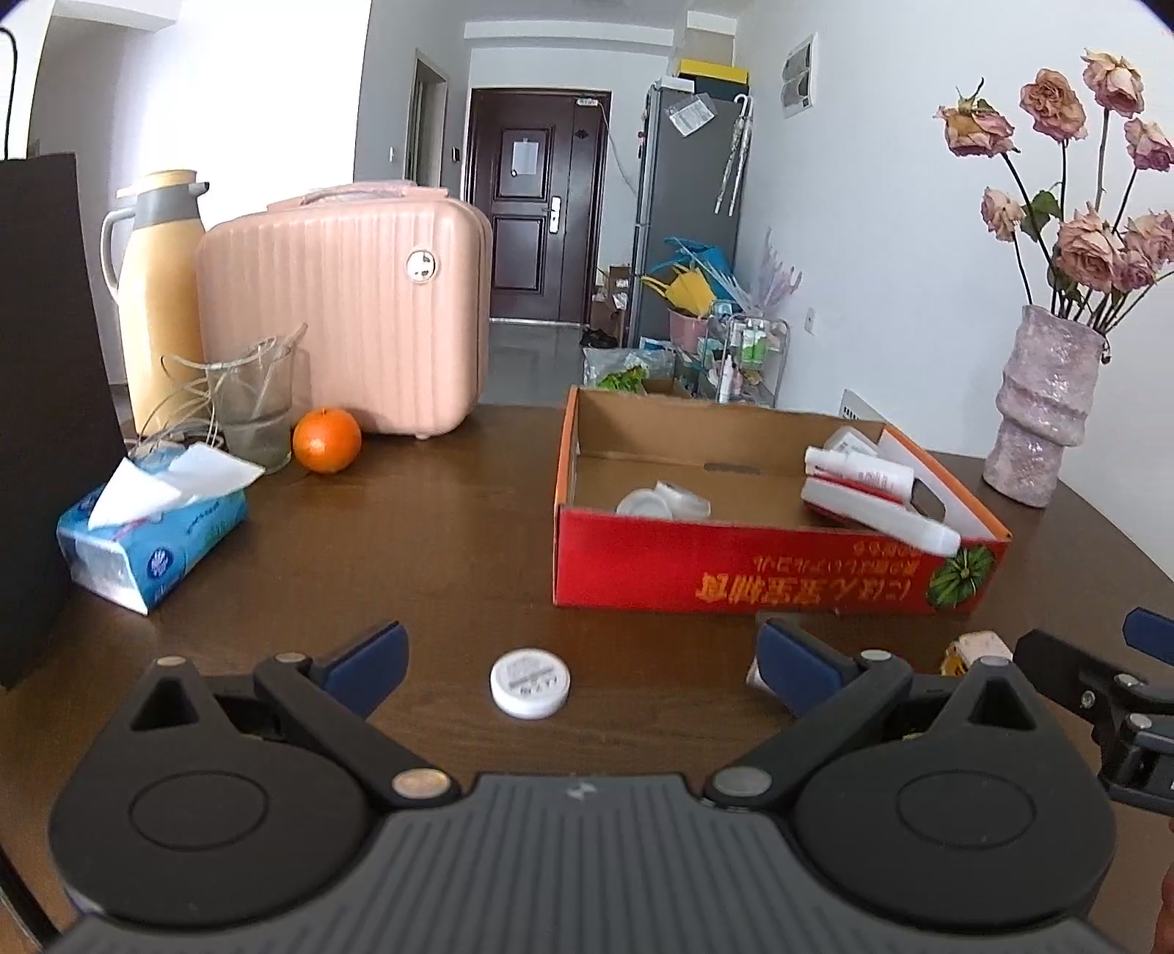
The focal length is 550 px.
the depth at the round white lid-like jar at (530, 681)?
About 26.8 centimetres
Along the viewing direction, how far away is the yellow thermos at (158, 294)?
About 43.6 centimetres
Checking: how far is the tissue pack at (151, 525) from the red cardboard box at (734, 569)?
About 37.7 centimetres
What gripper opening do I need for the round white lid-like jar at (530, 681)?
About 4.1 centimetres
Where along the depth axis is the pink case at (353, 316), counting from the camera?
About 46.1 centimetres
